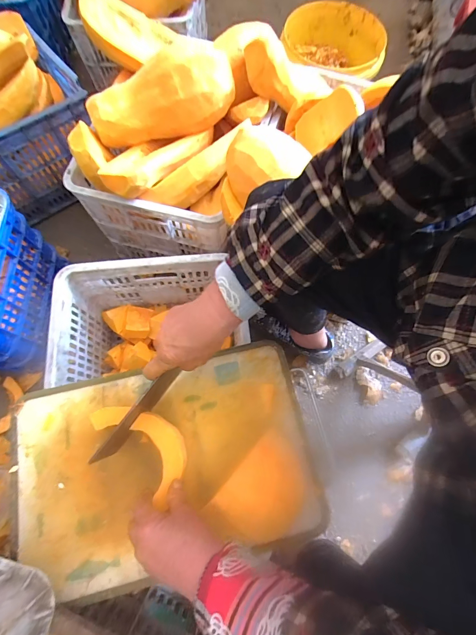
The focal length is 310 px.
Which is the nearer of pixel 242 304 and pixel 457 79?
pixel 457 79

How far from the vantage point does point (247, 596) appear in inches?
10.81

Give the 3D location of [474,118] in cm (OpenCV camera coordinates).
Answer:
(14.6, -12.3, 19.0)

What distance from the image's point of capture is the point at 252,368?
515mm

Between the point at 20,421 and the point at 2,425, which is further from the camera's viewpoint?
the point at 2,425

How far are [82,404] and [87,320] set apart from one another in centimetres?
23.9

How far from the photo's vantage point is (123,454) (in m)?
0.472

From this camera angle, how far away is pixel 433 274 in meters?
0.279

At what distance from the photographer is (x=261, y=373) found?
513 millimetres

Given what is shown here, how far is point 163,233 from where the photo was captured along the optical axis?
72.3cm

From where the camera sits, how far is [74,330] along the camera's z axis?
0.618 m

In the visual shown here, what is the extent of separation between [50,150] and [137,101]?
37.5 centimetres

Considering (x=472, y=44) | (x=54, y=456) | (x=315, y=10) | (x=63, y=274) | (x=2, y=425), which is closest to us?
(x=472, y=44)

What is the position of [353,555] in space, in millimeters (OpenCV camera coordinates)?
(251, 515, 664)

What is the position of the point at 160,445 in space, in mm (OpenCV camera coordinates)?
(-109, 180, 432)

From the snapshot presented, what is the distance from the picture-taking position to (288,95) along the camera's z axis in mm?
680

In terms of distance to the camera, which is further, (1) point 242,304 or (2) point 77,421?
(2) point 77,421

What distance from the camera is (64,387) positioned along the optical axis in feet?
1.655

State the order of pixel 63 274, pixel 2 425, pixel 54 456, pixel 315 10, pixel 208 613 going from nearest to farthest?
1. pixel 208 613
2. pixel 54 456
3. pixel 63 274
4. pixel 2 425
5. pixel 315 10

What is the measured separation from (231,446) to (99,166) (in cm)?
57.3

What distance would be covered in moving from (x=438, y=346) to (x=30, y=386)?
0.899 meters

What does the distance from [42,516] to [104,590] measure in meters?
0.134

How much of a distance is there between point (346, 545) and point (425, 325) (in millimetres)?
643
